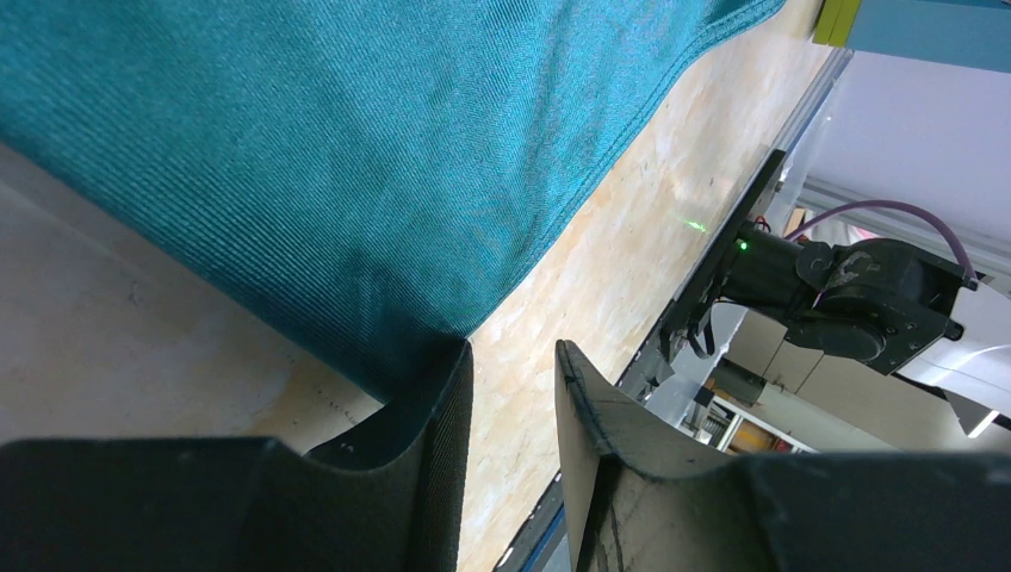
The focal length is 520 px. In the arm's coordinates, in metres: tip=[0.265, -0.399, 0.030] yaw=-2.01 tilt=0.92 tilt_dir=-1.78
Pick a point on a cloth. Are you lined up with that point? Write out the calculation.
Cloth: at (355, 149)
Spot straight below the gripper: (476, 331)
Offset right in the picture ≈ -0.034 m
Offset up in the picture ≈ 0.072 m
Picture right, in the arm's axes = (cos(yaw), sin(yaw)) = (cos(-2.01), sin(-2.01)) = (-0.425, -0.905)
Picture up, in the arm's axes = (-sin(yaw), cos(yaw)) = (0.905, -0.425)
Move = offset right × picture right + offset up × picture up = -0.034 × (-0.425, -0.905) + 0.072 × (0.905, -0.425) = (0.080, 0.000) m
Goal = tip + move = (0.265, -0.399) + (0.080, 0.000) = (0.345, -0.399) m
Length of the move = √(0.080² + 0.000²) = 0.080 m
Lined up (within 0.02 m)? 0.080 ≥ 0.02, so no
